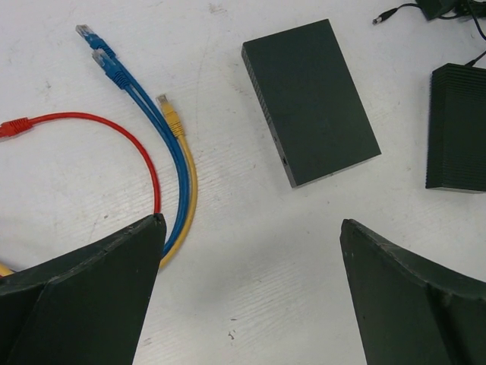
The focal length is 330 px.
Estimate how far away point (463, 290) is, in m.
0.069
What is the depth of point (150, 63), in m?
0.349
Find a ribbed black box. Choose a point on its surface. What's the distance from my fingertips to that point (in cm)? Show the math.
Where the fingertips would meet: pixel (251, 224), depth ≈ 14.9 cm
Ribbed black box: pixel (464, 84), depth ≈ 36.3 cm
Ahead = object depth − fingertip depth = 36.3 − 14.9 = 21.4 cm
Right of the fingertips ≈ 23.0 cm
Down from the fingertips ≈ -13.1 cm
Straight-line distance = √(ahead² + right² + down²) = √(21.4² + 23.0² + (-13.1)²) = 34.0 cm
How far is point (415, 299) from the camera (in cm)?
7.5
